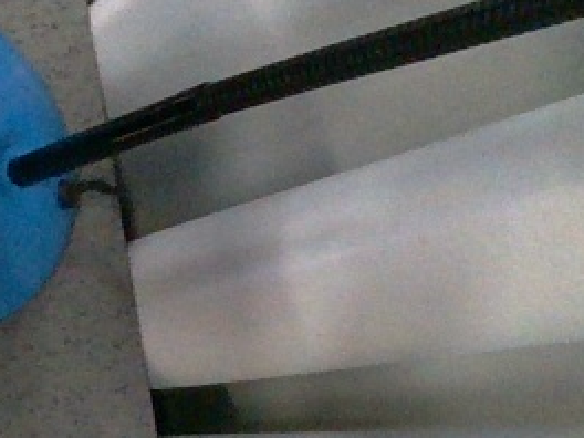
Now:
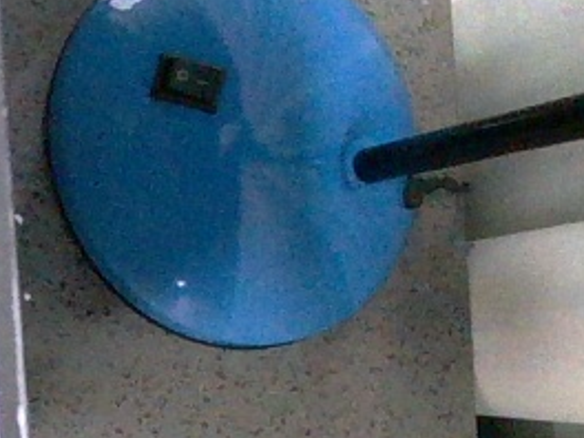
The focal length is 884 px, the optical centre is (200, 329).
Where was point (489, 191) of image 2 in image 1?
[139, 191]
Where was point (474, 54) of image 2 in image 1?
[117, 76]
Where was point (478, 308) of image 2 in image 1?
[141, 293]
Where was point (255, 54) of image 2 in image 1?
out of view
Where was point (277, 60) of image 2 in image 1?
out of view
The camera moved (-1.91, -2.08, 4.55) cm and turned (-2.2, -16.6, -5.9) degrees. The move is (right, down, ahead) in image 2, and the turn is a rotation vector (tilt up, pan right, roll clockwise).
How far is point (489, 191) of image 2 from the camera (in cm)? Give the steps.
Match in image 1: (139, 191)
Lens distortion: small
With the camera's turn undone = (139, 191) rotated by (2.2, 16.6, 5.9) degrees = (416, 160)
Shift in x = 416 − 489 = -73 px
Pixels from centre = 416 − 200 = 216 px
Depth = (focal length × move right − pixels from centre × move ahead) / shift = (884 × (-1.91) − 216 × 4.55) / (-73) = (-1688.44 − 982.8) / (-73) = -2671.24 / (-73) = 36.6 cm
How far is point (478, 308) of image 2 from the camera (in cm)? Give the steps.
Match in image 1: (141, 293)
Lens distortion: small
With the camera's turn undone = (141, 293) rotated by (2.2, 16.6, 5.9) degrees = (406, 265)
Shift in x = 406 − 478 = -72 px
Pixels from centre = 406 − 200 = 206 px
Depth = (focal length × move right − pixels from centre × move ahead) / shift = (884 × (-1.91) − 206 × 4.55) / (-72) = (-1688.44 − 937.3) / (-72) = -2625.74 / (-72) = 36.5 cm
